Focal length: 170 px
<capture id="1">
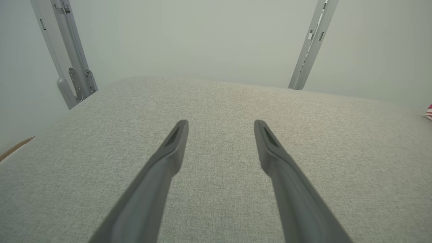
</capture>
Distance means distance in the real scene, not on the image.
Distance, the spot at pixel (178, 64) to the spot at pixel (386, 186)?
roughly 765 millimeters

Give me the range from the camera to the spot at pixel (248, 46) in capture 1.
Depth: 710 millimeters.

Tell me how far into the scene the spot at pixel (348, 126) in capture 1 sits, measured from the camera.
Looks like 318 millimeters.

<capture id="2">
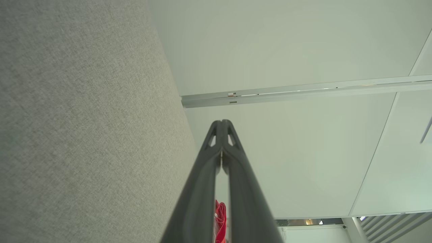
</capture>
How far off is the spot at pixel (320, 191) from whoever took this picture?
The camera is 985 millimeters from the spot at pixel (320, 191).

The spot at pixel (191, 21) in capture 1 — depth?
Estimated at 665 millimeters.

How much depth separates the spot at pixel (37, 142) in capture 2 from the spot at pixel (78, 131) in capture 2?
Approximately 30 millimeters.

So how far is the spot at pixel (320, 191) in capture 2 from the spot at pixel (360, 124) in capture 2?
Approximately 493 millimeters.

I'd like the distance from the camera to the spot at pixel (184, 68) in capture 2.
Close to 713 millimeters.

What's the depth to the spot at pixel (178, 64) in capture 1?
Close to 765 millimeters.

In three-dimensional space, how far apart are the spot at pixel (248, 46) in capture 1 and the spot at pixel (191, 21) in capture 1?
It's about 258 millimeters.

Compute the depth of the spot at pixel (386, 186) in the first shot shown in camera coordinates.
Roughly 213 millimeters from the viewpoint.

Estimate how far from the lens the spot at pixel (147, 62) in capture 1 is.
Estimated at 765 millimeters.

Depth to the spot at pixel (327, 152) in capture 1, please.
I'd estimate 254 millimeters.

